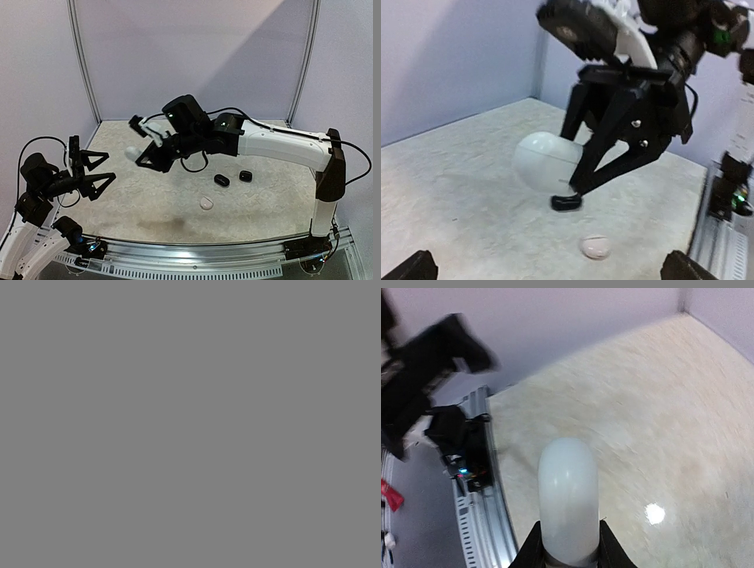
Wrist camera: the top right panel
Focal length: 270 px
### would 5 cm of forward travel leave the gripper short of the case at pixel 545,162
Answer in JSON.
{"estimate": true}

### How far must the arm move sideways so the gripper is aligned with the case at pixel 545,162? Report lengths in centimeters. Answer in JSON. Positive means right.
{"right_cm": -0.2}

